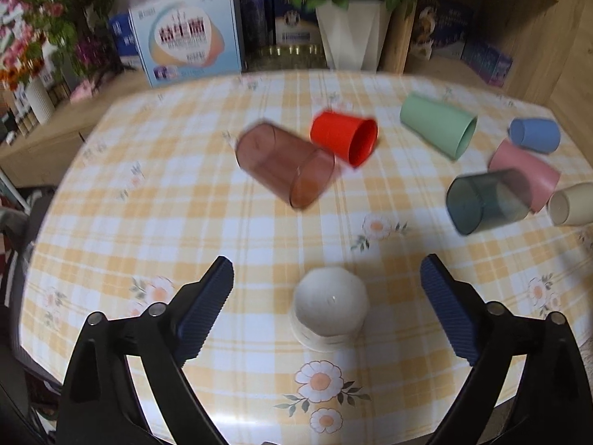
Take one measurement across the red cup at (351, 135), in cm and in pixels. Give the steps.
Actual span ≈ 8.4 cm
Endpoints: (318, 115), (373, 149)
Apparent span = sqrt((373 - 318)^2 + (149 - 115)^2) = 65 px
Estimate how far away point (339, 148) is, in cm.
28.6
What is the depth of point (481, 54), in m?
0.613
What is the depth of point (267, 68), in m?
0.556
